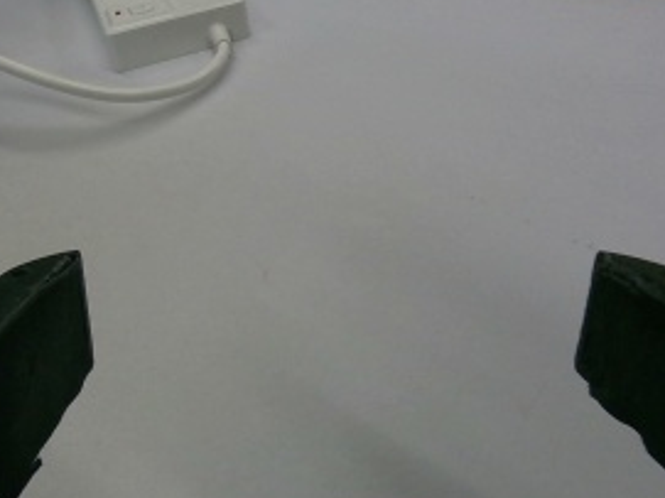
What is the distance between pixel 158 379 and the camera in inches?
6.57

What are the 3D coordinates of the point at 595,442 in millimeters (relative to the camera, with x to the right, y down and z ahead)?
(70, 52, 152)

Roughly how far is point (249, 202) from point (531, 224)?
11.2 centimetres

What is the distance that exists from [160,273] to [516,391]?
0.128 metres

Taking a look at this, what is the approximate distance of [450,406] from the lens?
0.525 ft

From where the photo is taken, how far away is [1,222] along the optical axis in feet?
0.719

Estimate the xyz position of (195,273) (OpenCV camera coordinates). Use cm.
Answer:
(-5.2, 0.9, 19.7)

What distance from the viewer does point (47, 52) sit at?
0.331m

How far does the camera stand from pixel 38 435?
0.233 ft

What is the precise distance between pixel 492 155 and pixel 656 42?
0.460 ft

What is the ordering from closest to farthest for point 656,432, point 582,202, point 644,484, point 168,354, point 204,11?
point 656,432 < point 644,484 < point 168,354 < point 582,202 < point 204,11

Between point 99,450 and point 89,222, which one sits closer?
point 99,450

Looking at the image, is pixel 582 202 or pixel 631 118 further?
pixel 631 118

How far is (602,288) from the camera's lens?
8.8cm

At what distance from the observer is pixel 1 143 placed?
0.261 meters

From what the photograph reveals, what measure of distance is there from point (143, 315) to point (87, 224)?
0.060 meters

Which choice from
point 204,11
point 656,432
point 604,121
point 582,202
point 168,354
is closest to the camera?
point 656,432

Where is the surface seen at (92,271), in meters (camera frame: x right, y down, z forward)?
(-0.093, 0.009, 0.199)

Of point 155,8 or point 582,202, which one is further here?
point 155,8

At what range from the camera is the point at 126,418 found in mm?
158

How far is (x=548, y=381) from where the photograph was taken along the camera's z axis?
0.165m

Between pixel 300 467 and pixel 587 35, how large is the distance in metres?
0.286
